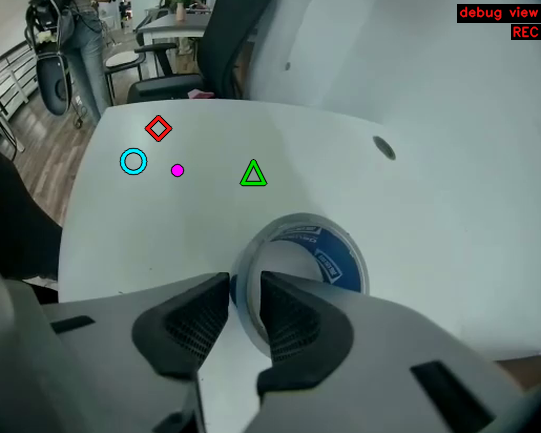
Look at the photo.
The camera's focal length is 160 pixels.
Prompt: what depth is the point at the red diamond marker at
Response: 6.0 inches

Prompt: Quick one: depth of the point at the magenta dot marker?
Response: 5.8 inches

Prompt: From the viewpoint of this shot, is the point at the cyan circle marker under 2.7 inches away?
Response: No

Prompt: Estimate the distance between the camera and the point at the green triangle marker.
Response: 6.9 inches

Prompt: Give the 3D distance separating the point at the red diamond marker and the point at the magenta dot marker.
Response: 3.0 inches

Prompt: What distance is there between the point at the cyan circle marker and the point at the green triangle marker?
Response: 5.6 inches

